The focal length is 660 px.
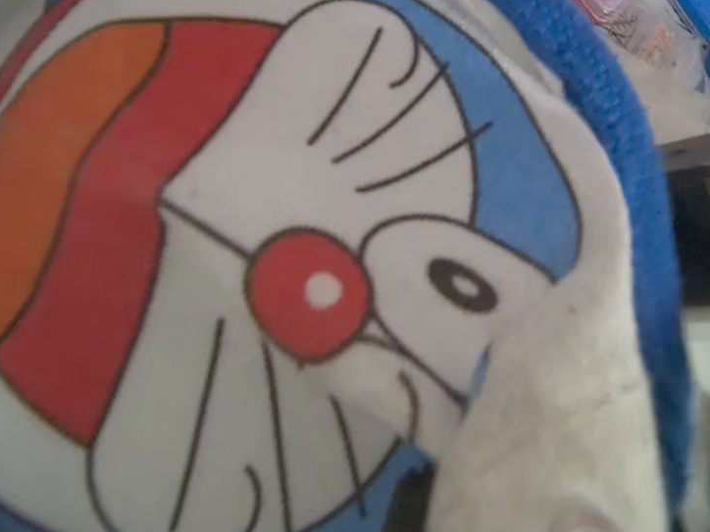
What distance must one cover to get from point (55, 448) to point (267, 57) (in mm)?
77

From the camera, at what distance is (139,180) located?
5.26 inches

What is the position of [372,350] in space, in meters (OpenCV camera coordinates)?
(0.004, 0.012, 0.115)

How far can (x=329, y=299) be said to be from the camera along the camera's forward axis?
4.68 inches

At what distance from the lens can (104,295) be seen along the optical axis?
5.29 inches

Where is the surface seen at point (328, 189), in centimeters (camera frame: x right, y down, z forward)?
(-0.4, -1.4, 12.2)

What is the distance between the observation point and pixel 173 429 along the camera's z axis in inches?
5.20

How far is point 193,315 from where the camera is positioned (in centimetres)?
13.0

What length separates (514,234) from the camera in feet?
0.358

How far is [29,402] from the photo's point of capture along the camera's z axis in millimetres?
138

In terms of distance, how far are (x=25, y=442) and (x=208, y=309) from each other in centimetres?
4.0

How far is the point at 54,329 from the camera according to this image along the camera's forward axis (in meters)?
0.136

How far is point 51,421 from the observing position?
0.449ft

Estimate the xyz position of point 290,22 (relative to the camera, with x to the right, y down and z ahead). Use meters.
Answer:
(-0.013, -0.046, 0.129)
